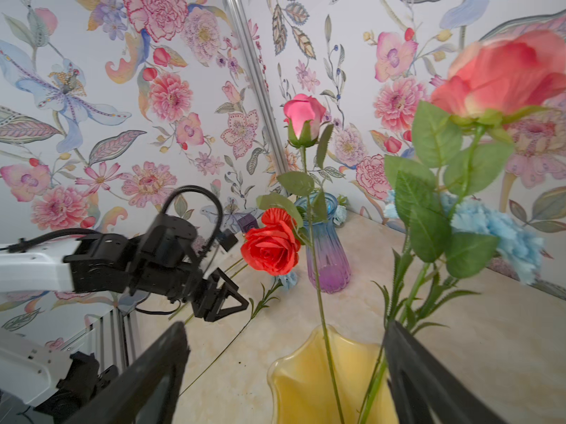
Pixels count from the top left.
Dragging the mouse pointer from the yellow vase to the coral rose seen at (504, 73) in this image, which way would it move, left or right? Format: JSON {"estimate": "right"}
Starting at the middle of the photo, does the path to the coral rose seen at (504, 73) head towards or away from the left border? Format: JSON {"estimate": "away from"}
